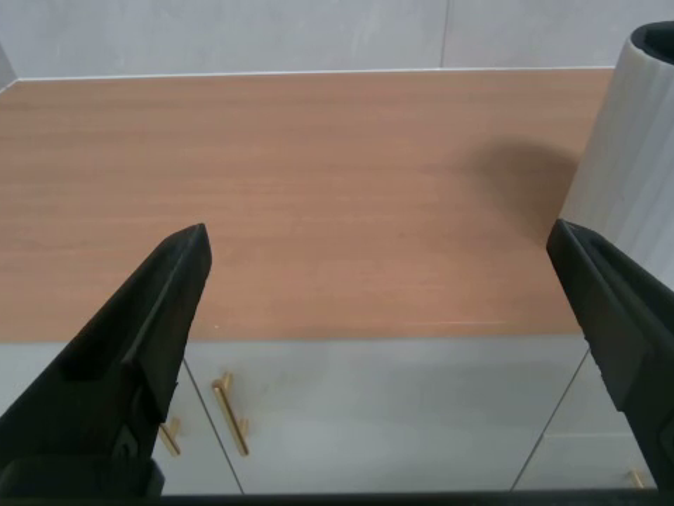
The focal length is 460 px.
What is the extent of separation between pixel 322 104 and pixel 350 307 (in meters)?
0.443

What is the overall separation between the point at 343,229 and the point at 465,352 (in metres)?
0.176

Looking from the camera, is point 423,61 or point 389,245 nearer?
point 389,245

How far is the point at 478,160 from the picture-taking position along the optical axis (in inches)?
23.64

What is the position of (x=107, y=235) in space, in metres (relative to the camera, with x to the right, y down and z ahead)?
(-0.245, -0.019, 0.494)

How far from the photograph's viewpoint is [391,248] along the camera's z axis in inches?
18.39

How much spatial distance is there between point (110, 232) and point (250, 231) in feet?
0.497

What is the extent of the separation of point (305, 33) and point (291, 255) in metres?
0.521

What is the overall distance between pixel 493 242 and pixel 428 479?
40.9 cm

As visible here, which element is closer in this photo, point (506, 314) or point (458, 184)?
point (506, 314)

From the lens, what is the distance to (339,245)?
0.472m

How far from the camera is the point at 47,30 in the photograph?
0.802 metres

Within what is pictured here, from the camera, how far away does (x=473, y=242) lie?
1.552ft

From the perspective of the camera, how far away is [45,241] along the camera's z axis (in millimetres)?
491

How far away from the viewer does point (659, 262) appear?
0.375 metres

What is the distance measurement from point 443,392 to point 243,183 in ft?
1.104

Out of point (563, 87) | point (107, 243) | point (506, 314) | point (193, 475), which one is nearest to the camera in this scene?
point (506, 314)

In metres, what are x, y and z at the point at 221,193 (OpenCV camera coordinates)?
(-0.138, -0.071, 0.551)

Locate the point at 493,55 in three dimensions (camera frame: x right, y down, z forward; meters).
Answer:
(0.287, -0.363, 0.843)

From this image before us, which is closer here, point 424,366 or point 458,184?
point 424,366

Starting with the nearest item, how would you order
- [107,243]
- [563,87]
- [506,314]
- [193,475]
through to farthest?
[506,314] < [107,243] < [193,475] < [563,87]

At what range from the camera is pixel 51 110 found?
2.458 feet

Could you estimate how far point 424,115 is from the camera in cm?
71.1
